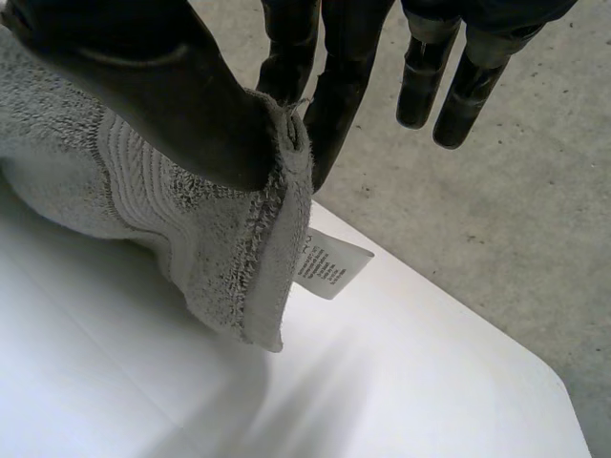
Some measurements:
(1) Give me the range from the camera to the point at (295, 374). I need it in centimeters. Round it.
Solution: Approx. 32 centimeters.
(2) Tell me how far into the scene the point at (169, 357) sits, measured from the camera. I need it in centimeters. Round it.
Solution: Approx. 26 centimeters.
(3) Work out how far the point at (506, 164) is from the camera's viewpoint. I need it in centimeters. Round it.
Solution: Approx. 61 centimeters.
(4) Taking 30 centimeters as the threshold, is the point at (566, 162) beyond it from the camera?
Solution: Yes.
